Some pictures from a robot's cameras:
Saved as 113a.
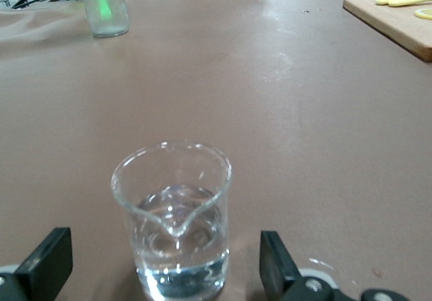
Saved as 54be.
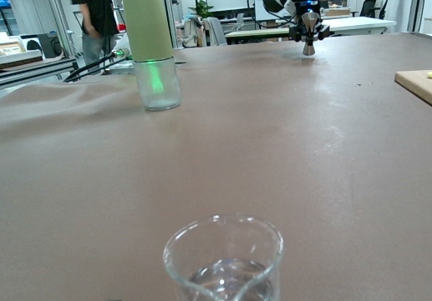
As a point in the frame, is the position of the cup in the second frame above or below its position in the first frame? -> below
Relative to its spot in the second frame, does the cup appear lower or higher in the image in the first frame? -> higher
